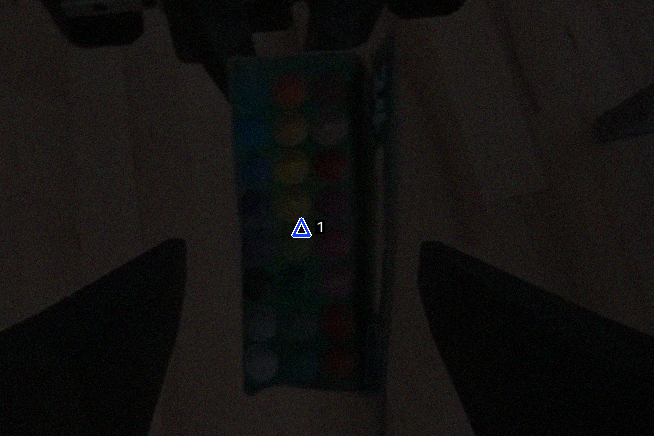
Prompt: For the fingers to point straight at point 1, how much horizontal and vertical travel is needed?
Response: 0.2 centimeters to the left / 0.4 centimeters up

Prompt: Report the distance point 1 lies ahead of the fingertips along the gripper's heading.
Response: 0.7 centimeters

